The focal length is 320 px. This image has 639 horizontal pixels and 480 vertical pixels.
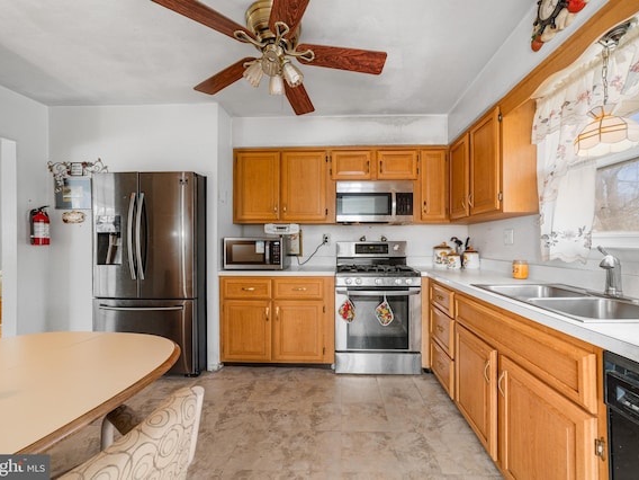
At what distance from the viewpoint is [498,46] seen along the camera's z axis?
6.79 feet

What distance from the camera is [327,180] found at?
318 cm

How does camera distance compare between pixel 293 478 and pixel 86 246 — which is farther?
pixel 86 246

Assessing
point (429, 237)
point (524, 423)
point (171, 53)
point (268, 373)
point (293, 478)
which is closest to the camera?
point (524, 423)

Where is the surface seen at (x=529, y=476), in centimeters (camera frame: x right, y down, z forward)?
(84, 94, 122)

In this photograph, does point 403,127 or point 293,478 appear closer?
point 293,478

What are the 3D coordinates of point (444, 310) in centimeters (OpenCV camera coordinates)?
(93, 52, 228)

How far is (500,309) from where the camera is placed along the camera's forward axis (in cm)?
146

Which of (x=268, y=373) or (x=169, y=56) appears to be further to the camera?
(x=268, y=373)

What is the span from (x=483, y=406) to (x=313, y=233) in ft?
7.38

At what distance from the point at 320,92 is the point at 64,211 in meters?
2.69

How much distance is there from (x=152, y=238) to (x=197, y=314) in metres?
0.76

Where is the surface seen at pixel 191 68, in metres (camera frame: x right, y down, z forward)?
(-0.96, -1.30, 2.42)

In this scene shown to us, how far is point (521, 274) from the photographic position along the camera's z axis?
2088 millimetres

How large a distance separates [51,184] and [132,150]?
0.86 metres

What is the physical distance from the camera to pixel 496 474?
1558mm

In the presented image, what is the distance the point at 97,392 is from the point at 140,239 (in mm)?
2148

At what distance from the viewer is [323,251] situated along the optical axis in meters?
3.44

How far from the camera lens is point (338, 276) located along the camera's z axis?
9.03 ft

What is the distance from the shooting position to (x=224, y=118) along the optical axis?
10.5ft

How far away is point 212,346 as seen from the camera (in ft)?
9.73

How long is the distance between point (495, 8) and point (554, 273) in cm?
157

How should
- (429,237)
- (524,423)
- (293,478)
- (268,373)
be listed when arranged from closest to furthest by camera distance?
(524,423), (293,478), (268,373), (429,237)
